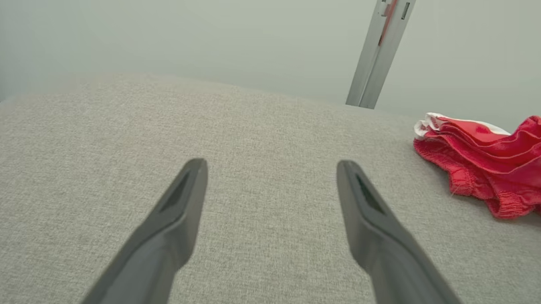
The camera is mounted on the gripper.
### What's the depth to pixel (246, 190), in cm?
28.5

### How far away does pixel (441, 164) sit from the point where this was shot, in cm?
34.2

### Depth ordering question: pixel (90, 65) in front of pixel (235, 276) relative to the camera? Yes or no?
No.

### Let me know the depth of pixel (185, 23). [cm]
74.6

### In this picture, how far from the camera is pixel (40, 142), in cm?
30.4

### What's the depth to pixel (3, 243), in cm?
21.0

